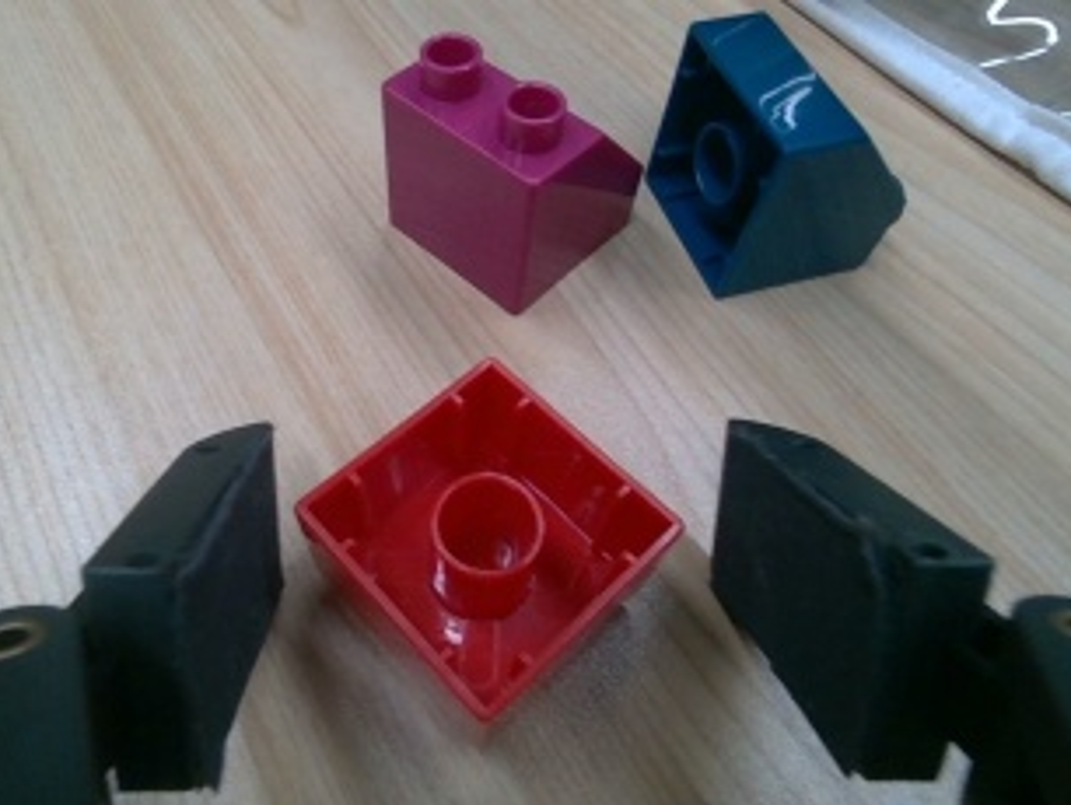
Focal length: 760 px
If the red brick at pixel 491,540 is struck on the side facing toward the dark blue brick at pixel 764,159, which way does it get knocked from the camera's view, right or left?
left
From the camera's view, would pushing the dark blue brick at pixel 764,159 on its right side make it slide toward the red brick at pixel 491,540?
yes
